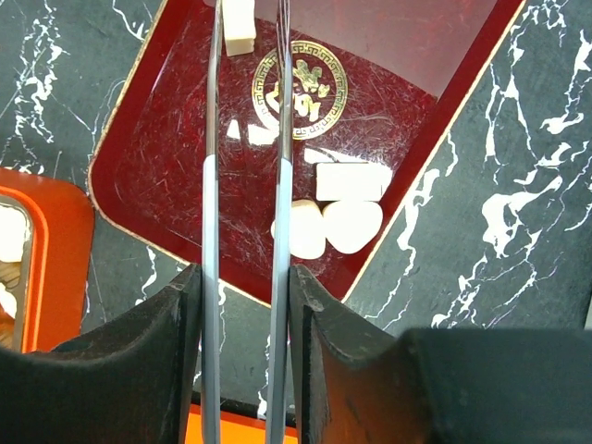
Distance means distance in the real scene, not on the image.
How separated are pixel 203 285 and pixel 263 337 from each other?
0.141 meters

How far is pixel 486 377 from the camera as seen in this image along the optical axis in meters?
0.032

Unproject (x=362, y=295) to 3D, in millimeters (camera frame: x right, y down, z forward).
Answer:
(42, 47, 260)

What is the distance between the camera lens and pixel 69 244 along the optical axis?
0.219 meters

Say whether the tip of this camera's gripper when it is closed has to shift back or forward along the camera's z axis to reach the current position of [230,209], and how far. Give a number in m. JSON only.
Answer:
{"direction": "forward", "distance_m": 0.097}

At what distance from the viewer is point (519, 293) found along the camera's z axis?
0.864 feet

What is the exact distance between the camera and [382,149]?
9.52 inches

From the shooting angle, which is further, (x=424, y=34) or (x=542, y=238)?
(x=542, y=238)

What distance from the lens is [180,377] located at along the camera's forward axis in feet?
0.321

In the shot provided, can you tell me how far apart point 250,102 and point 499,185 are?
158 mm

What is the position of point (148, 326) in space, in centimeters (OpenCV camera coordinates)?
(-3.2, 2.2, 8.3)

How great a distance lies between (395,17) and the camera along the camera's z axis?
230 mm

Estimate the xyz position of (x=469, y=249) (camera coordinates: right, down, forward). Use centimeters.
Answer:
(10.7, 1.7, 25.7)

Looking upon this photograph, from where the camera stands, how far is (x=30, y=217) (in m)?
0.184

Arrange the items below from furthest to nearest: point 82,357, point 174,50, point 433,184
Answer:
point 433,184
point 174,50
point 82,357

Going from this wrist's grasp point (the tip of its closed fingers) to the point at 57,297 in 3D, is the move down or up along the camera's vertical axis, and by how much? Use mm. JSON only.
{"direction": "down", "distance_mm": 24}

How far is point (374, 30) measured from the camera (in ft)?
0.757

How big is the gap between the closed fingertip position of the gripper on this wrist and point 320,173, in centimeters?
9.8

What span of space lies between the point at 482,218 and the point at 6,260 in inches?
11.11

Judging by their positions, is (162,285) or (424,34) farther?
(162,285)

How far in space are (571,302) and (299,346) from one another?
0.793 ft

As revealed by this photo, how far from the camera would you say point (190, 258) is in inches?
9.22

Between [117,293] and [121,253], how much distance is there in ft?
0.090

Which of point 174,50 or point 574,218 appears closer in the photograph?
point 174,50

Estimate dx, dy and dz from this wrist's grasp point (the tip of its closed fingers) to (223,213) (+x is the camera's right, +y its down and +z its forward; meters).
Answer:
(-0.026, -0.025, 0.098)

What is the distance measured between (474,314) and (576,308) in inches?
2.54

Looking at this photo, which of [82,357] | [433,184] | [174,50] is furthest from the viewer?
[433,184]
